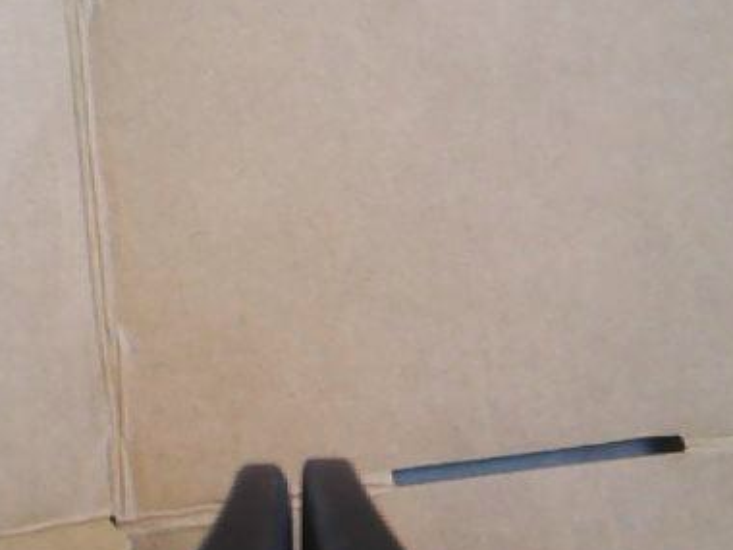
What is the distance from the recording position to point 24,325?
0.716 feet

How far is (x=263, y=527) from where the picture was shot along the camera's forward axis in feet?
0.318

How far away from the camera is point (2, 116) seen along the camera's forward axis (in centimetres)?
22.9

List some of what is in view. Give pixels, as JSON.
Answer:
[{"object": "board", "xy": [448, 157]}]

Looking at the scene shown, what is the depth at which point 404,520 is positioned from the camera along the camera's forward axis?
0.216m
